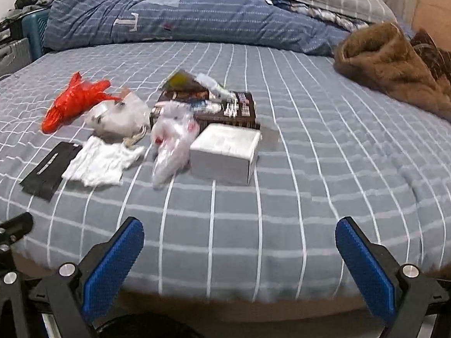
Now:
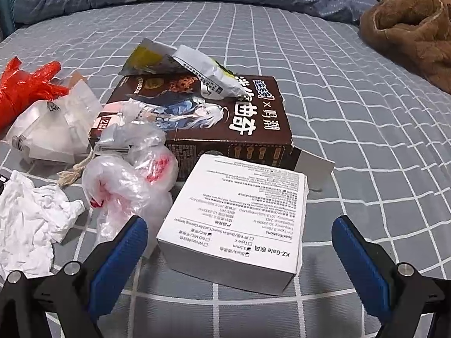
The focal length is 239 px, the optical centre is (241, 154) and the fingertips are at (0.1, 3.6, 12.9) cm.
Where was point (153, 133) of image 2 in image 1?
[188, 113]
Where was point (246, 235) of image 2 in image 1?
[228, 146]
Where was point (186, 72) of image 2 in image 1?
[201, 89]
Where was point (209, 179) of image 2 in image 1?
[213, 131]
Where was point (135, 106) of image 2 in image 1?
[174, 104]
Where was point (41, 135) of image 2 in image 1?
[115, 116]
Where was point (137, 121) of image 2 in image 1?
[178, 107]
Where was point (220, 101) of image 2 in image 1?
[219, 102]
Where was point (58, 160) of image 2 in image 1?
[122, 133]
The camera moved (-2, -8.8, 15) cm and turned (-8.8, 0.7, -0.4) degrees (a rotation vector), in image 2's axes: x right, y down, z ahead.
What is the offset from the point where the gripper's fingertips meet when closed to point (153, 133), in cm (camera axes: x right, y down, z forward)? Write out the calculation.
In image 1: (188, 113)
Lens distortion: small
With the camera's turn undone = (188, 113) rotated by (8.8, -0.7, 0.4) degrees = (183, 73)
Parallax in y = 73 - 133 = -60 px
Pixels from centre = 73 - 154 = -81 px
Depth = (focal length * move down - pixels from centre * move ahead) / parallax = (239 * (-8.8) - (-81) * 15) / (-60) = (-2103.2 - (-1215)) / (-60) = -888.2 / (-60) = 14.8 cm
Right of the camera: about -5.7 cm
Down from the camera: about -1.4 cm
Offset = (right, down, depth) - fingertips = (-5.7, -1.4, 14.8) - (0.1, 3.6, 12.9) = (-5.8, -5.0, 1.9) cm
Would closing now pinch that exact spot? no
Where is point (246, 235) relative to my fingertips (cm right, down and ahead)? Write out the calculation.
In image 1: (228, 146)
Lens distortion: small
With the camera's turn undone = (228, 146) rotated by (8.8, -0.7, 0.4) degrees = (225, 109)
Parallax in y = 109 - 235 = -126 px
Pixels from centre = 109 - 154 = -45 px
Depth = (focal length * move down - pixels from centre * move ahead) / parallax = (239 * (-8.8) - (-45) * 15) / (-126) = (-2103.2 - (-675)) / (-126) = -1428.2 / (-126) = 11.3 cm
Right of the camera: about 0.3 cm
Down from the camera: about 4.0 cm
Offset = (right, down, depth) - fingertips = (0.3, 4.0, 11.3) - (0.1, 3.6, 12.9) = (0.2, 0.4, -1.6) cm
Would closing now pinch that exact spot? yes
